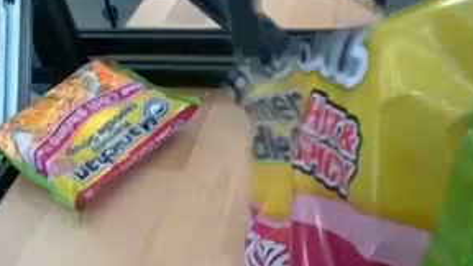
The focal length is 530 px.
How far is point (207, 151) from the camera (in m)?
0.434
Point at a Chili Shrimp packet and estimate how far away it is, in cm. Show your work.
Location: (104, 119)
Endpoints: (29, 176), (145, 82)
Apparent size = √((145 − 29)² + (176 − 82)²) = 149 px
Physical size ≈ 11.8 cm
Distance = focal length × physical size / apparent size = 530 × 11.8 / 149 = 42.0 cm
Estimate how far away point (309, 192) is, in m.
0.085
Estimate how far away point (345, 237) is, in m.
0.082
